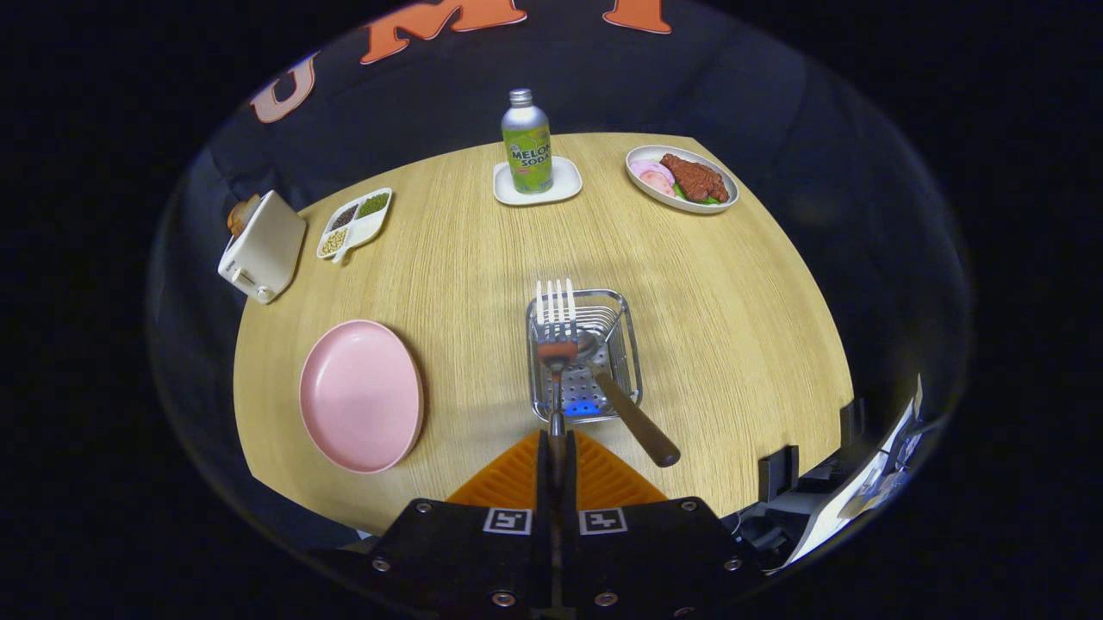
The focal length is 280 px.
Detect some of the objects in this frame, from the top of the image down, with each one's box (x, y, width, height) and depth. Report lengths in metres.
- green soda bottle: [502, 89, 51, 105]; 0.272 m
- white divided dish: [492, 156, 91, 50]; 0.404 m
- white divided dish: [316, 188, 77, 71]; 0.382 m
- metal wire basket: [527, 289, 116, 134]; 0.268 m
- pink plate: [299, 319, 123, 155]; 0.273 m

